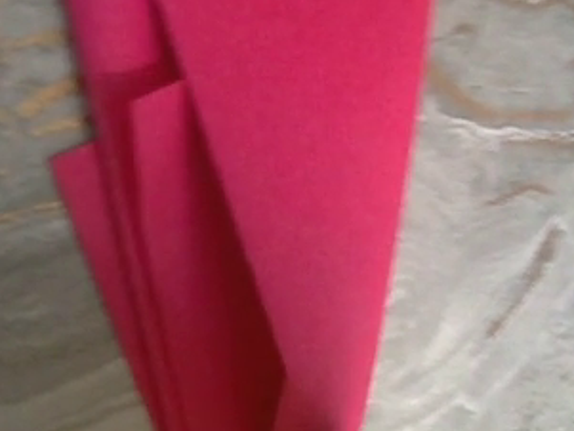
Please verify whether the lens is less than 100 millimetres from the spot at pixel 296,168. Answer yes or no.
Yes
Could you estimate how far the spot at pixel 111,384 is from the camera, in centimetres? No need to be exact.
7 centimetres
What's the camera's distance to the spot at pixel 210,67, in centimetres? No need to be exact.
7 centimetres
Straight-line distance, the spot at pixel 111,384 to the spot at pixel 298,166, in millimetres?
29 millimetres
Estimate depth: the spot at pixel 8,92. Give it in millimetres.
61 millimetres
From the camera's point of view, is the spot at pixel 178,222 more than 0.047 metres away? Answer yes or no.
Yes
